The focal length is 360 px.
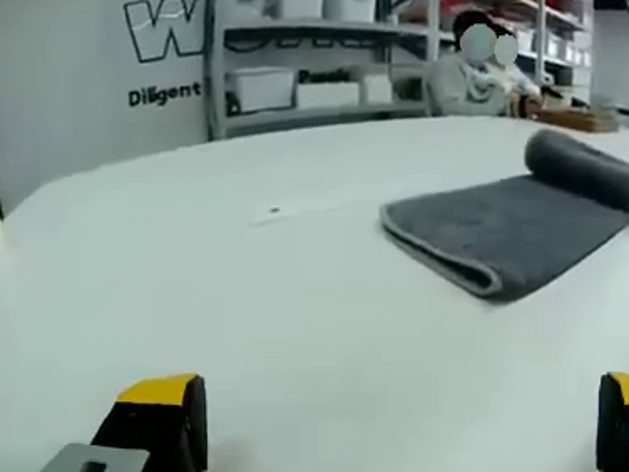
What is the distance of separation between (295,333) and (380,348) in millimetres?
49

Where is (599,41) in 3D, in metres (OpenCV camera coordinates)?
(4.439, -3.276, 3.739)

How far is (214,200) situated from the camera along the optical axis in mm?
442

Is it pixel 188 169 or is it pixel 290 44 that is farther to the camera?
pixel 290 44

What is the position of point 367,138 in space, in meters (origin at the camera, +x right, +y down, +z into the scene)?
(0.114, -0.221, 0.777)

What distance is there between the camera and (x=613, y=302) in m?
0.17

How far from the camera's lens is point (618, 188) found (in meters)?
0.29

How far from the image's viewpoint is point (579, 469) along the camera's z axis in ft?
0.29

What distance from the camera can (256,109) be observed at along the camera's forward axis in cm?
215.7

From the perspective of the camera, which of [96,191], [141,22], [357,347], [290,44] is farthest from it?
[290,44]

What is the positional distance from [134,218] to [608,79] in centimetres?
631.2

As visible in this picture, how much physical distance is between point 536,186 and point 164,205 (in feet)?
1.58

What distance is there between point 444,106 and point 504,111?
28.3cm

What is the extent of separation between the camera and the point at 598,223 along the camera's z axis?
10.50 inches

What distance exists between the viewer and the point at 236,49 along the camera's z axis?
7.454ft

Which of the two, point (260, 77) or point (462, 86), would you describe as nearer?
point (462, 86)

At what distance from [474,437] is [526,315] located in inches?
3.81

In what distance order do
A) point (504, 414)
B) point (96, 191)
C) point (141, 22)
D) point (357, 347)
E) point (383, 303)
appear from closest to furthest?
point (504, 414) < point (357, 347) < point (383, 303) < point (96, 191) < point (141, 22)

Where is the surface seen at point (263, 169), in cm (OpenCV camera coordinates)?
(-8.4, -10.4, 56.1)

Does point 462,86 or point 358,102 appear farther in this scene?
point 358,102

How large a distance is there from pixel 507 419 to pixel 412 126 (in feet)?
3.17

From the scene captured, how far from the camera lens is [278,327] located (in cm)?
20.5

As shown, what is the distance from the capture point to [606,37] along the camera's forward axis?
3.61 m
